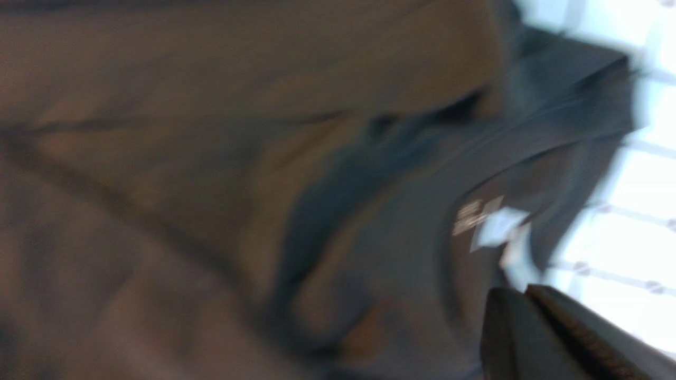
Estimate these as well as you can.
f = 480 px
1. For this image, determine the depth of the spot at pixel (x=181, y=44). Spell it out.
two hundred twenty-five millimetres
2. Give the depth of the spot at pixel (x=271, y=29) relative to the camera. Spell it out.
two hundred twenty-six millimetres
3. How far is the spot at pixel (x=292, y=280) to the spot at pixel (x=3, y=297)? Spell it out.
one hundred forty-eight millimetres
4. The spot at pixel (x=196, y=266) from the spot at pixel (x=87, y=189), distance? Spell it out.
sixty-five millimetres
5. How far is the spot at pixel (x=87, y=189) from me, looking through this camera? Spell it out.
two hundred thirty-eight millimetres
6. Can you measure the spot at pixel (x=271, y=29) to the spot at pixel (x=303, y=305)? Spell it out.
one hundred forty-one millimetres
